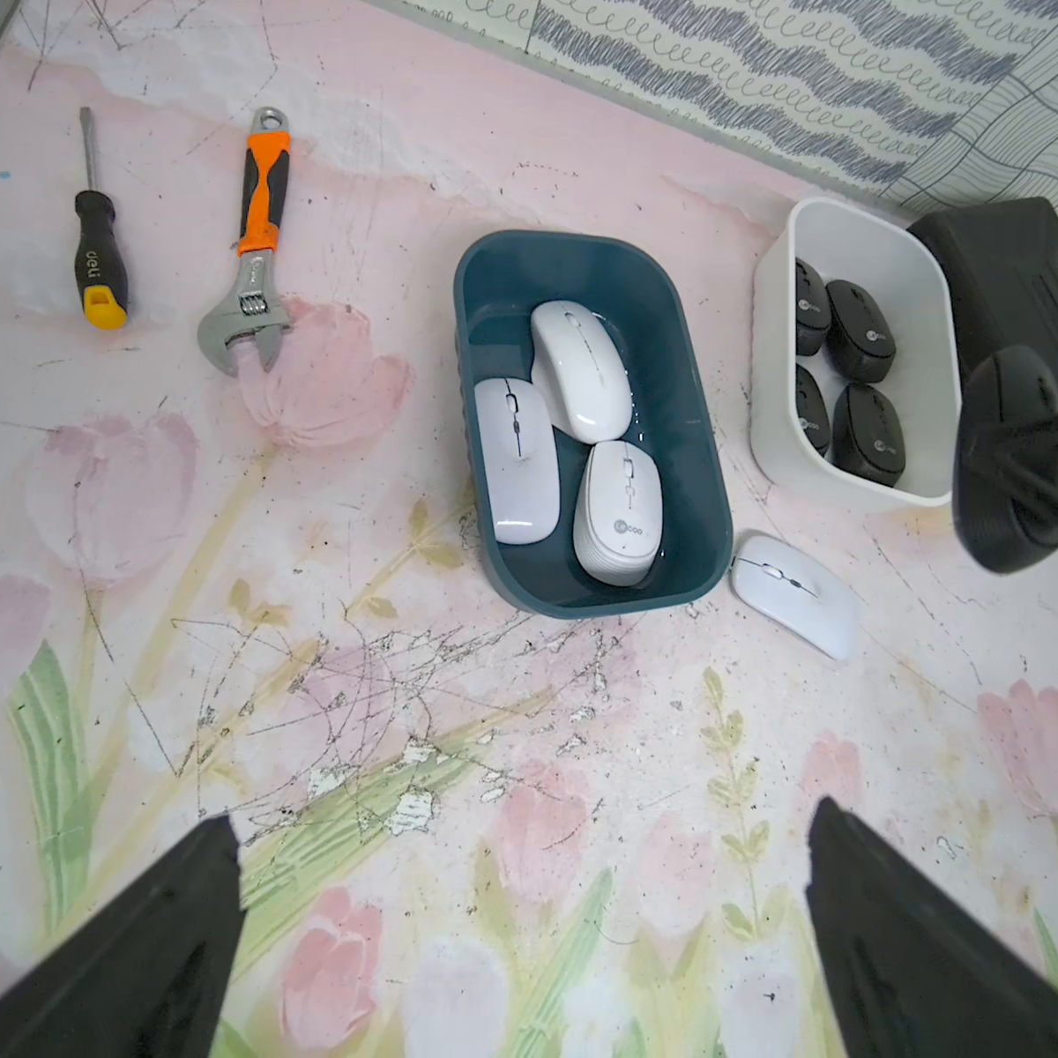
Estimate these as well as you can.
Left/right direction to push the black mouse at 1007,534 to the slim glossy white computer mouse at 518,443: left.
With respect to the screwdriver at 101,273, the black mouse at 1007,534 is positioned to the right in the frame.
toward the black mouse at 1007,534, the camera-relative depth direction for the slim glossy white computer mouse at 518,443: closer
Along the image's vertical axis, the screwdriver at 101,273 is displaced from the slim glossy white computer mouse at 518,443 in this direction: up.
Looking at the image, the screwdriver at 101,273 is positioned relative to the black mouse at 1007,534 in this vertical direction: up.
